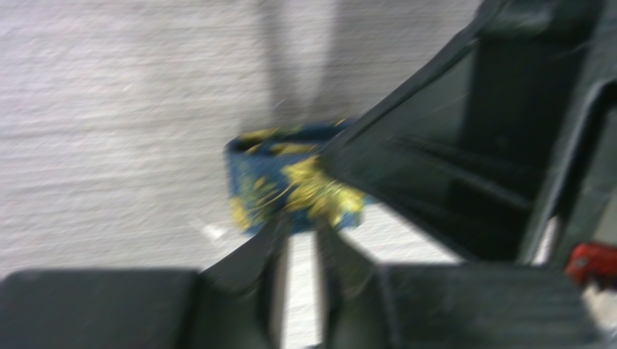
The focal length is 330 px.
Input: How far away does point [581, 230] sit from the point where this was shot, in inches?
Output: approx. 2.6 inches
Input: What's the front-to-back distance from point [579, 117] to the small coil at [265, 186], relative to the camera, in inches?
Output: approx. 2.9 inches
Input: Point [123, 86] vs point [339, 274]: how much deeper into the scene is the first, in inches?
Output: approx. 2.7 inches
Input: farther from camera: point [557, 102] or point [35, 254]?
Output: point [35, 254]
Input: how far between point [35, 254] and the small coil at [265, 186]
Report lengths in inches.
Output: approx. 5.2 inches
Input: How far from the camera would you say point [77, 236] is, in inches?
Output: approx. 6.6 inches
